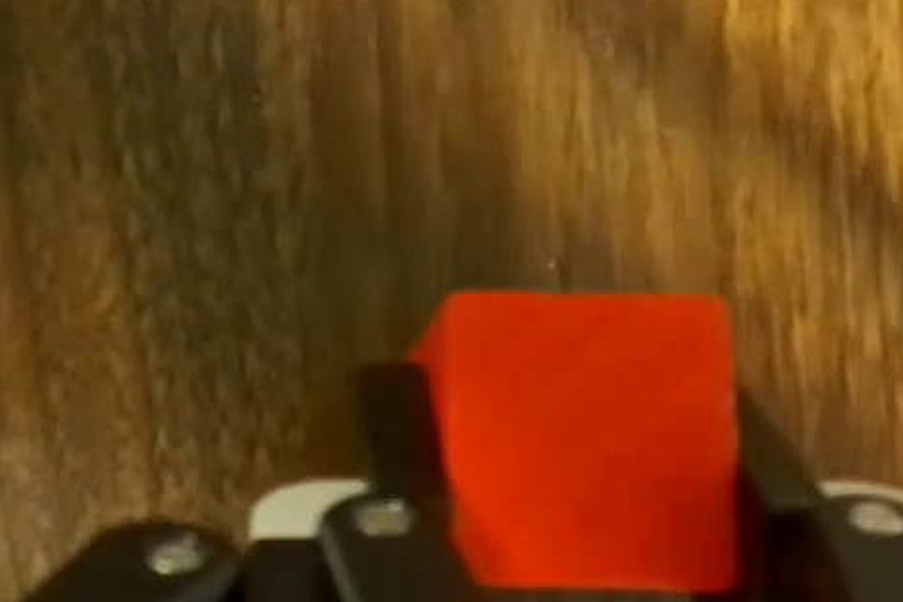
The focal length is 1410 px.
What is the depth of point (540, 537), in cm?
14.0
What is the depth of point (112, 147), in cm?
20.3
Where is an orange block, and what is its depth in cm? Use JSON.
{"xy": [578, 379], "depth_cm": 14.3}
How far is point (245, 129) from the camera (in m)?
0.207
